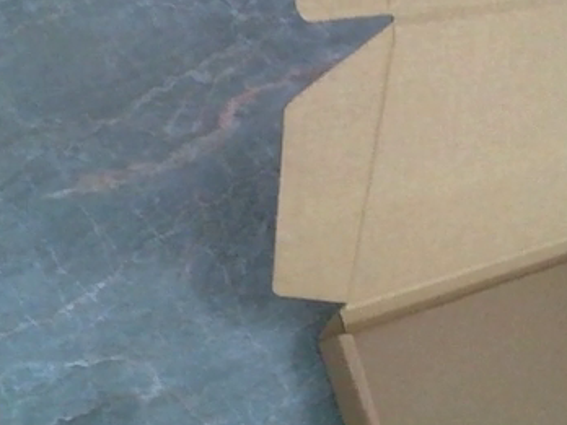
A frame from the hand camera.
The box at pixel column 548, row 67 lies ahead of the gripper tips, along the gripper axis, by 0.17 m.
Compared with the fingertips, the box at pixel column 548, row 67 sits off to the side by 0.09 m right.
